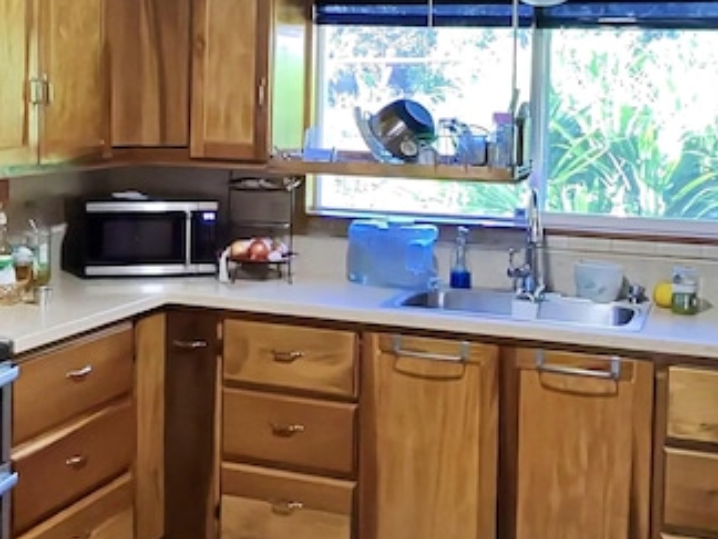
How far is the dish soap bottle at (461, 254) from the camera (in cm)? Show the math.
Edge pixels: (460, 226), (460, 290)
True size ≈ 21.4 cm
Size in pixels = 290 - 226 = 64 px
Focal length ≈ 1040 px
Depth = focal length * true size / size in pixels = 1040 * 21.4 / 64 = 347.8 cm
